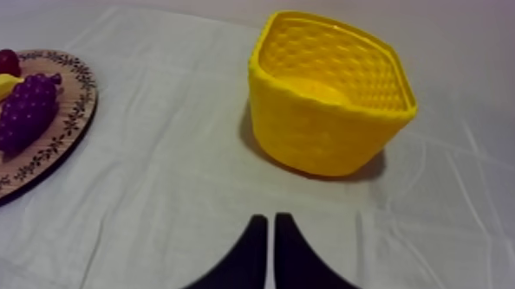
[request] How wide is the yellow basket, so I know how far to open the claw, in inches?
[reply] 6.3
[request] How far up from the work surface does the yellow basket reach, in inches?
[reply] 4.3
